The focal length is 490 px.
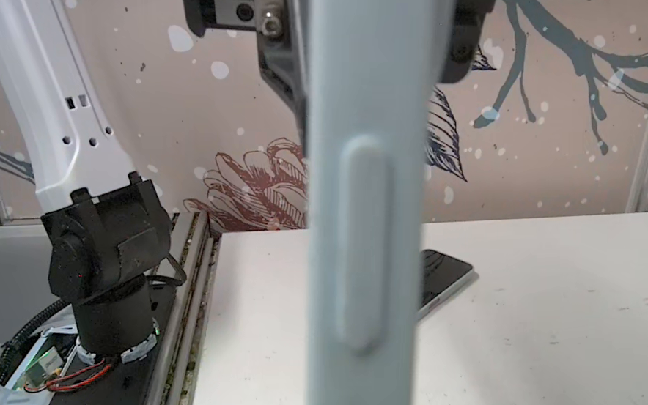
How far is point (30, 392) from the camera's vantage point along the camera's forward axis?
413mm

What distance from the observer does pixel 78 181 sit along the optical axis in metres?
0.382

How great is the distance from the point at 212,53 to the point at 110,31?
0.130 m

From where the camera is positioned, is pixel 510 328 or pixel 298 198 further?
pixel 298 198

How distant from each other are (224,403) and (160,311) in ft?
0.465

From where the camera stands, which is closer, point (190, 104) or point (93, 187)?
point (93, 187)

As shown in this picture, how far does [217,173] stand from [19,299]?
0.300 metres

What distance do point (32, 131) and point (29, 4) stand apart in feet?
0.274

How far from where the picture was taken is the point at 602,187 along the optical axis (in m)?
0.818

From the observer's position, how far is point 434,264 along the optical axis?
0.589 metres

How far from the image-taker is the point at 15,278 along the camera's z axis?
58.0 centimetres

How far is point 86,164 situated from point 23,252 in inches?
12.98

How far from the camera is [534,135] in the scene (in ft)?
2.548

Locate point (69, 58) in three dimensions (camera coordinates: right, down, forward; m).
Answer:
(-0.191, -0.100, 0.391)

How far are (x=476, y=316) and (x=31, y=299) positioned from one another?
476 mm

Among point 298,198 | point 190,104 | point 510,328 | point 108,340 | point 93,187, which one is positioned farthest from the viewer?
point 298,198

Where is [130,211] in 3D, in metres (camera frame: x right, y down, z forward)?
(-0.155, 0.008, 0.409)

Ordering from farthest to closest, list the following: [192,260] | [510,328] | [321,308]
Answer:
[192,260] > [510,328] > [321,308]

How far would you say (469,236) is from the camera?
0.687 metres

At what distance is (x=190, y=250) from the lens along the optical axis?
0.651 meters

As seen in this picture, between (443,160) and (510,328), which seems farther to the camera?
(443,160)

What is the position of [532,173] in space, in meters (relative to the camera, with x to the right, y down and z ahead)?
(0.343, -0.043, 0.798)

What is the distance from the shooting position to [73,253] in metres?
0.382
